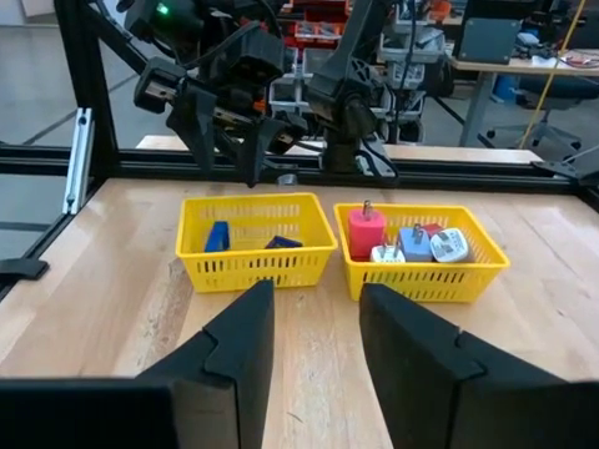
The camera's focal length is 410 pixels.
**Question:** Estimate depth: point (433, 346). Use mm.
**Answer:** roughly 69 mm

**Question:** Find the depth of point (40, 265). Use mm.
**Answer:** roughly 409 mm

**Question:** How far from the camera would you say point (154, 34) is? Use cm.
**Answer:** roughly 39.6 cm

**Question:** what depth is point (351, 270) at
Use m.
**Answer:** roughly 0.372 m

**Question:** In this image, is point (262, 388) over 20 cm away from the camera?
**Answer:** nope

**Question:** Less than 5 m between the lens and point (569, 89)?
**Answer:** yep

